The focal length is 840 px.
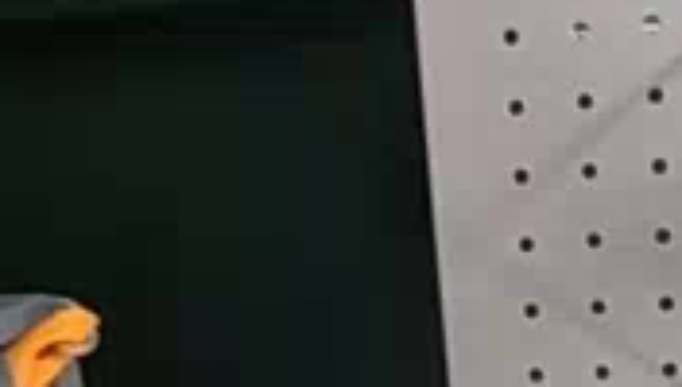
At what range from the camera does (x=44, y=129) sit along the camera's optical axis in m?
0.445

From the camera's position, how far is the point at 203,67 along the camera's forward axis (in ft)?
1.369

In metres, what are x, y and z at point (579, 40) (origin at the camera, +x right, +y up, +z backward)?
(0.098, 0.063, -0.340)

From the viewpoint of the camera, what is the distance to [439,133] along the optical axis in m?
0.361

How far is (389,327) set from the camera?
0.394 meters

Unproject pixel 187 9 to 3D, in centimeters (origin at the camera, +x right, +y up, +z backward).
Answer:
(-6.6, 8.2, -41.0)

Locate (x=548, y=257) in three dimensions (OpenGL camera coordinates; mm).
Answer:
(88, -27, -349)

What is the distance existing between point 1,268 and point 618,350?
1.001 feet

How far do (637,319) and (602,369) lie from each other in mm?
27

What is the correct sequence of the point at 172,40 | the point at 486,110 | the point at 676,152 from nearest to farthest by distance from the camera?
the point at 676,152 → the point at 486,110 → the point at 172,40

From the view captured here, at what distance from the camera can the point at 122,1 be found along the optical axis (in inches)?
16.34

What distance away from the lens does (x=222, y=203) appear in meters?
0.417

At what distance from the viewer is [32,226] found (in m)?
0.449

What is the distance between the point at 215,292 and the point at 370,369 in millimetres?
84

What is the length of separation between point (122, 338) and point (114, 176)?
0.080 meters

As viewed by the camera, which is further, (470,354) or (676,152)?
(470,354)

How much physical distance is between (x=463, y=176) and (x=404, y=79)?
0.056m

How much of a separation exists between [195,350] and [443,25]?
0.197m

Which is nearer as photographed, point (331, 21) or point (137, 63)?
point (331, 21)

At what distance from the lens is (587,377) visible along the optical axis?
34.7cm

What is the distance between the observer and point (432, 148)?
363 millimetres

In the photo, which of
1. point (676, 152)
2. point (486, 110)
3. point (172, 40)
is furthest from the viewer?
point (172, 40)
